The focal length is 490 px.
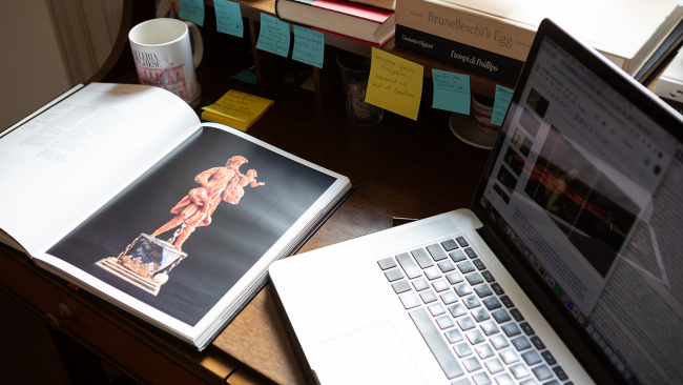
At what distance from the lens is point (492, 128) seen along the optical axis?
0.81 meters

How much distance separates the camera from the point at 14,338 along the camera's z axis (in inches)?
56.9

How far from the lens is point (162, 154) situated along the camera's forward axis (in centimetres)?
79

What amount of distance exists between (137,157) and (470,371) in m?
0.57

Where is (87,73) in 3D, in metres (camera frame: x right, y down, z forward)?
(-0.82, -0.38, 1.59)

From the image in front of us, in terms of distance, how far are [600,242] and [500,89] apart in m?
0.29

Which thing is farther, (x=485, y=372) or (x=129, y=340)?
(x=129, y=340)

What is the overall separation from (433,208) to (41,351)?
1.29m

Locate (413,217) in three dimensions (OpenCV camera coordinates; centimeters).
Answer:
(10, 4, 71)

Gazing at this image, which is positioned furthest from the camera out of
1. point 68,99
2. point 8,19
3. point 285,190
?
point 8,19

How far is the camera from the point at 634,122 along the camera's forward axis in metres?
0.40

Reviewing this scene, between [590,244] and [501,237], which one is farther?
[501,237]

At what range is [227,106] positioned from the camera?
92cm

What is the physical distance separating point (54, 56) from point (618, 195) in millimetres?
1628

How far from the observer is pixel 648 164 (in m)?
0.39

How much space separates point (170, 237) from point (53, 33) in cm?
115

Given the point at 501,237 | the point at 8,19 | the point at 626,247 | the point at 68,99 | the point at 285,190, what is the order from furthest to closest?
the point at 8,19 > the point at 68,99 > the point at 285,190 > the point at 501,237 > the point at 626,247

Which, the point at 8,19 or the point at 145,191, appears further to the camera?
the point at 8,19

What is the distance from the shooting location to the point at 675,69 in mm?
612

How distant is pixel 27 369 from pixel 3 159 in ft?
2.95

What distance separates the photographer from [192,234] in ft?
2.19

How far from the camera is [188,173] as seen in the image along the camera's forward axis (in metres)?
0.76

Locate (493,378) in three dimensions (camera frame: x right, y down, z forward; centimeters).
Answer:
(15, 19, 49)
